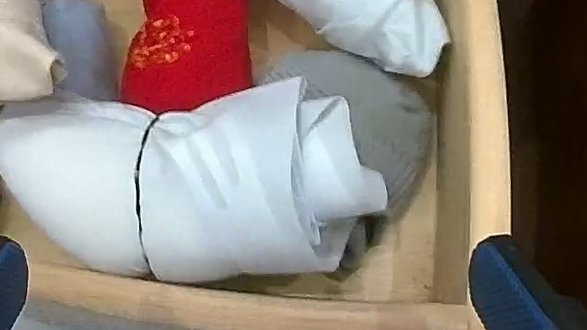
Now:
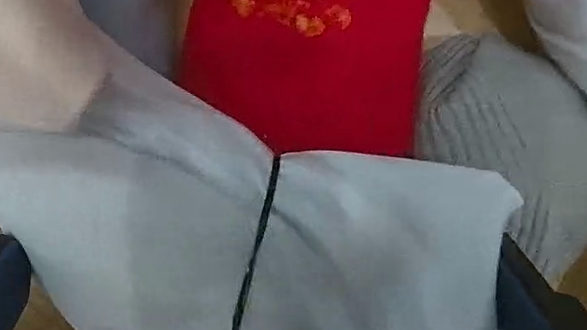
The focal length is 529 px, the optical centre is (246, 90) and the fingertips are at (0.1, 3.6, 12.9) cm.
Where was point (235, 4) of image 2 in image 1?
[137, 64]
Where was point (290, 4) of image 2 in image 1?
[161, 51]
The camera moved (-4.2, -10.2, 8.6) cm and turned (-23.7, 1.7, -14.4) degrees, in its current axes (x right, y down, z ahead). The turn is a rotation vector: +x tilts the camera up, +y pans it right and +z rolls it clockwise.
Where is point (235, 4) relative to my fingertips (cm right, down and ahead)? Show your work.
In image 1: (137, 64)
Lens distortion: small
Without the rotation = (137, 64) rotated by (23.7, -1.7, 14.4) degrees = (147, -207)
Disparity in y = -207 - 4 = -211 px
Pixels from centre = -207 - 90 = -297 px
Depth = (focal length * move down - pixels from centre * move ahead) / disparity = (529 * (-10.2) - (-297) * 8.6) / (-211) = (-5395.8 - (-2554.2)) / (-211) = -2841.6 / (-211) = 13.5 cm
Right of the camera = (x - centre x) * depth / focal length = (235 - 246) * 13.5 / 529 = -0.3 cm
Down from the camera = (y - centre y) * depth / focal length = (4 - 90) * 13.5 / 529 = -2.2 cm
Offset = (right, down, depth) - fingertips = (-0.3, -2.2, 13.5) - (0.1, 3.6, 12.9) = (-0.4, -5.8, 0.6) cm
Is that point where the fingertips would close? no
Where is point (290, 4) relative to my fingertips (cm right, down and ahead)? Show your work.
In image 1: (161, 51)
Lens distortion: small
Without the rotation = (161, 51) rotated by (23.7, -1.7, 14.4) degrees = (176, -215)
Disparity in y = -215 - 4 = -219 px
Pixels from centre = -215 - 90 = -305 px
Depth = (focal length * move down - pixels from centre * move ahead) / disparity = (529 * (-10.2) - (-305) * 8.6) / (-219) = (-5395.8 - (-2623)) / (-219) = -2772.8 / (-219) = 12.7 cm
Right of the camera = (x - centre x) * depth / focal length = (290 - 246) * 12.7 / 529 = 1.1 cm
Down from the camera = (y - centre y) * depth / focal length = (4 - 90) * 12.7 / 529 = -2.1 cm
Offset = (right, down, depth) - fingertips = (1.1, -2.1, 12.7) - (0.1, 3.6, 12.9) = (1.0, -5.7, -0.2) cm
Is that point where the fingertips would close? no
